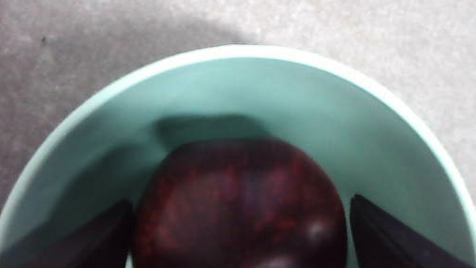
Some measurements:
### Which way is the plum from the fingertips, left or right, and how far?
2 mm to the left.

